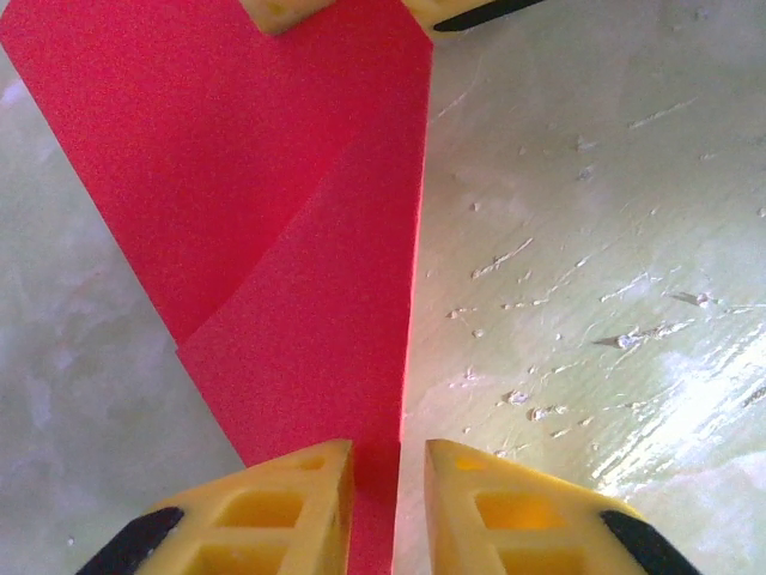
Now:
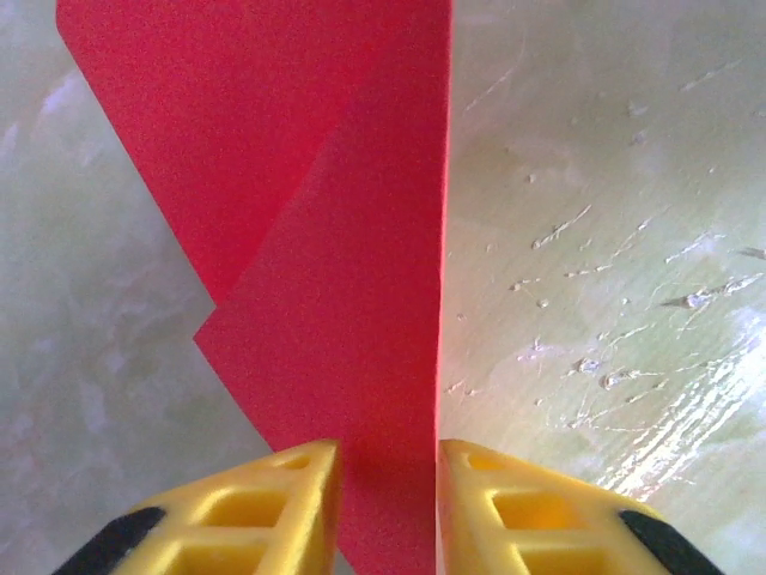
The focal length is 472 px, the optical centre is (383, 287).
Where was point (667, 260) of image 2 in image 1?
[602, 299]
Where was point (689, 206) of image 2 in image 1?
[629, 246]
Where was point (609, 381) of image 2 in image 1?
[536, 415]
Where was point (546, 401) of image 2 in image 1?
[474, 430]
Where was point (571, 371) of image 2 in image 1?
[500, 402]
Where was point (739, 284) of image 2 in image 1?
[670, 328]
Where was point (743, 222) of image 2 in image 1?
[680, 266]
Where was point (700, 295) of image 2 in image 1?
[632, 336]
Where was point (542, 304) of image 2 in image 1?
[477, 334]
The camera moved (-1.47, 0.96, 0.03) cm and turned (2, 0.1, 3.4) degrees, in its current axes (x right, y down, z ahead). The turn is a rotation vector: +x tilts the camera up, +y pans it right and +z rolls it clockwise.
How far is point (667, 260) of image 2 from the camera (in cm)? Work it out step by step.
Same point in image 1: (602, 299)
Lens distortion: small
Corrected for the turn = (602, 299) rotated by (-2, -0.1, -3.4) degrees = (602, 302)
Disparity in x = 602 − 667 = -65 px
Pixels from centre = 602 − 383 = 219 px
Depth = (focal length × move right − pixels from centre × move ahead) / disparity = (472 × (-1.47) − 219 × 0.03) / (-65) = (-693.84 − 6.57) / (-65) = -700.41 / (-65) = 10.8 cm
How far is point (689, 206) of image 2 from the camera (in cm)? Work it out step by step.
Same point in image 1: (629, 246)
Lens distortion: small
Corrected for the turn = (629, 246) rotated by (-2, -0.1, -3.4) degrees = (625, 248)
Disparity in x = 625 − 689 = -64 px
Pixels from centre = 625 − 383 = 242 px
Depth = (focal length × move right − pixels from centre × move ahead) / disparity = (472 × (-1.47) − 242 × 0.03) / (-64) = (-693.84 − 7.26) / (-64) = -701.1 / (-64) = 11.0 cm
